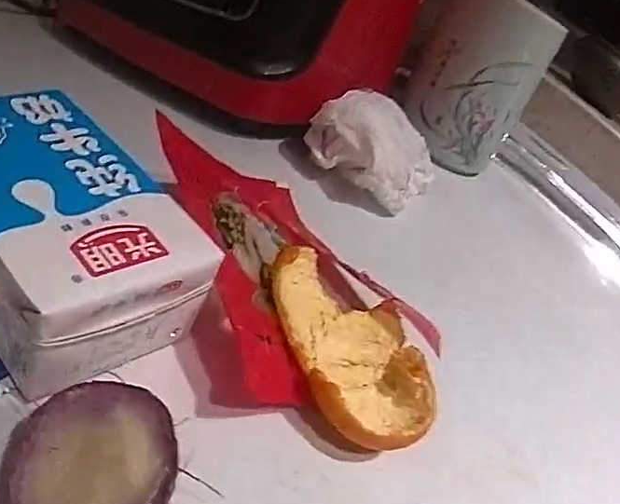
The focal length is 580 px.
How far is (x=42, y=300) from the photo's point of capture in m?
0.13

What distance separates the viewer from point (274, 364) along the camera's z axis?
7.15 inches

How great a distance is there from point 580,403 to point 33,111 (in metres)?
0.29

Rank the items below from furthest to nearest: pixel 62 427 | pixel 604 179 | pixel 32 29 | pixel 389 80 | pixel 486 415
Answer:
pixel 604 179, pixel 389 80, pixel 32 29, pixel 486 415, pixel 62 427

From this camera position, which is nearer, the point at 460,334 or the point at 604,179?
the point at 460,334

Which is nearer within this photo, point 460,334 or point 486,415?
point 486,415

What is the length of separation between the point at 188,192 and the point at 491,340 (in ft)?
0.56

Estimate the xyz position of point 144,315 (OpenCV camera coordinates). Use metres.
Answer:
(-0.047, 0.018, 0.157)

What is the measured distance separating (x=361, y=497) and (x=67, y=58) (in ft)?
0.99

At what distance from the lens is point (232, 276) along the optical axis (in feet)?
0.62

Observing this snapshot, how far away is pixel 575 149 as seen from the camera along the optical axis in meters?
0.46

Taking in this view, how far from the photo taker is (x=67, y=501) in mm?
119

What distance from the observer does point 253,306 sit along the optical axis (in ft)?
0.62

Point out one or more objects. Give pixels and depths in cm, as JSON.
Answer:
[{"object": "orange peel", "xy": [356, 350], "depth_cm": 20.5}, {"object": "purple onion slice", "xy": [86, 469], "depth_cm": 12.3}, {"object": "crumpled tissue", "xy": [369, 148], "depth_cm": 29.3}, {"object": "blue-and-white milk carton", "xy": [57, 232], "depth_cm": 14.6}, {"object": "red wrapper", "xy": [242, 279], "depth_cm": 19.4}]

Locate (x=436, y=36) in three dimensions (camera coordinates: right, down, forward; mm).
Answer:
(96, -152, 382)

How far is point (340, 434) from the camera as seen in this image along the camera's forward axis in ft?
0.63

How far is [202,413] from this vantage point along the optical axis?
0.17 m

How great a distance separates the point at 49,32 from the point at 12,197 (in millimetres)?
260
